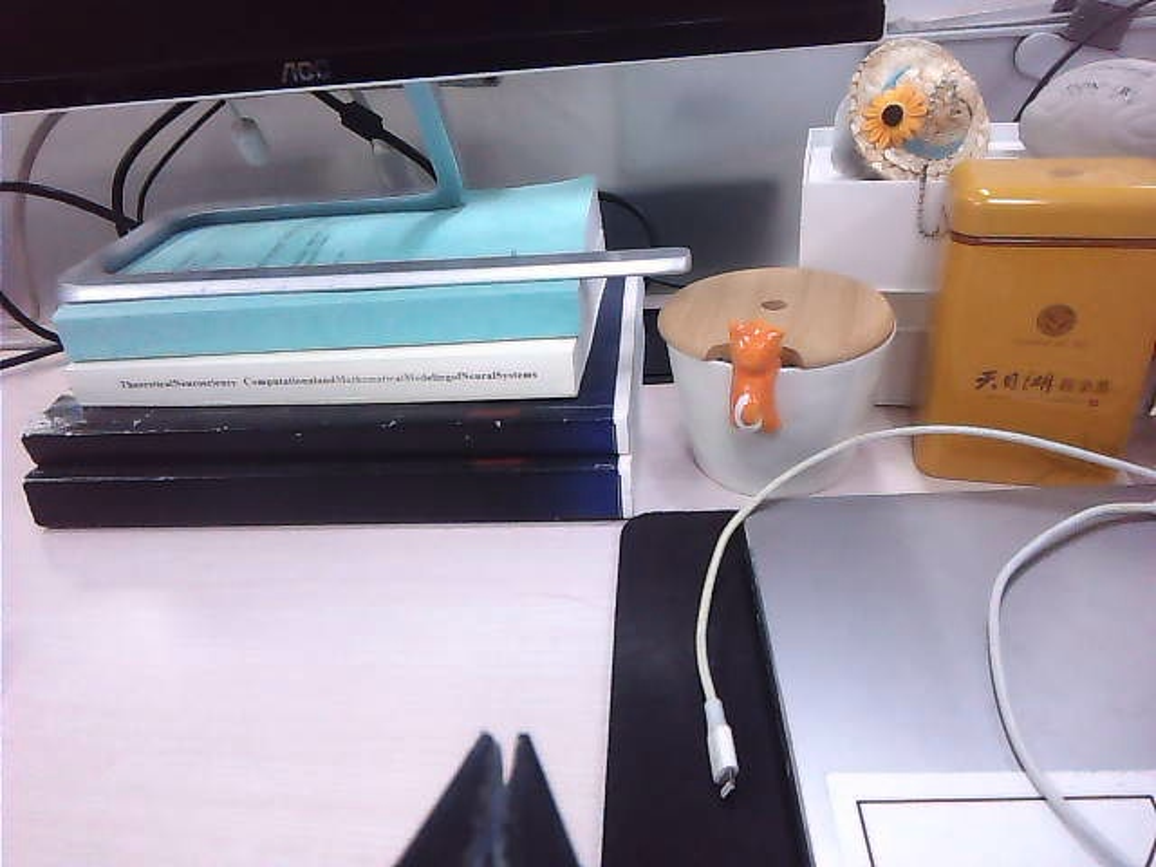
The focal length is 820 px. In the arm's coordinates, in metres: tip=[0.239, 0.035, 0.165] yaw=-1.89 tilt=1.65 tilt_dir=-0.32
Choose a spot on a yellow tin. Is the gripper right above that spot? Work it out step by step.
Yellow tin: pixel (1037, 315)
Where the gripper would land: below the image
Error right in the image ≈ 0.182 m
Error up in the image ≈ 0.257 m
Image right, in the arm's axes = (cos(yaw), sin(yaw)) = (cos(-1.89), sin(-1.89)) = (-0.314, -0.949)
Image up, in the arm's axes = (-sin(yaw), cos(yaw)) = (0.949, -0.314)
Move = error right × image right + error up × image up = 0.182 × (-0.314, -0.949) + 0.257 × (0.949, -0.314) = (0.187, -0.253) m
New position = tip + move = (0.239, 0.035) + (0.187, -0.253) = (0.426, -0.218) m
Distance to move = √(0.187² + (-0.253)²) = 0.315 m
Lined up (within 0.02 m)? 0.315 ≥ 0.02, so no
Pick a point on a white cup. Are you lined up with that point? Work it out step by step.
White cup: pixel (784, 385)
Where the gripper would land: below the image
Error right in the image ≈ 0.078 m
Error up in the image ≈ 0.243 m
Image right, in the arm's axes = (cos(yaw), sin(yaw)) = (cos(-1.89), sin(-1.89)) = (-0.314, -0.949)
Image up, in the arm's axes = (-sin(yaw), cos(yaw)) = (0.949, -0.314)
Move = error right × image right + error up × image up = 0.078 × (-0.314, -0.949) + 0.243 × (0.949, -0.314) = (0.206, -0.150) m
New position = tip + move = (0.239, 0.035) + (0.206, -0.150) = (0.445, -0.115) m
Distance to move = √(0.206² + (-0.150)²) = 0.255 m
Lined up (within 0.02 m)? 0.255 ≥ 0.02, so no
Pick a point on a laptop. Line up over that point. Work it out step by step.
Laptop: pixel (956, 667)
Where the gripper would land: below the image
Error right in the image ≈ 0.112 m
Error up in the image ≈ 0.132 m
Image right, in the arm's axes = (cos(yaw), sin(yaw)) = (cos(-1.89), sin(-1.89)) = (-0.314, -0.949)
Image up, in the arm's axes = (-sin(yaw), cos(yaw)) = (0.949, -0.314)
Move = error right × image right + error up × image up = 0.112 × (-0.314, -0.949) + 0.132 × (0.949, -0.314) = (0.090, -0.148) m
New position = tip + move = (0.239, 0.035) + (0.090, -0.148) = (0.329, -0.113) m
Distance to move = √(0.090² + (-0.148)²) = 0.173 m
Lined up to begin with (within 0.02 m)? 0.173 ≥ 0.02, so no
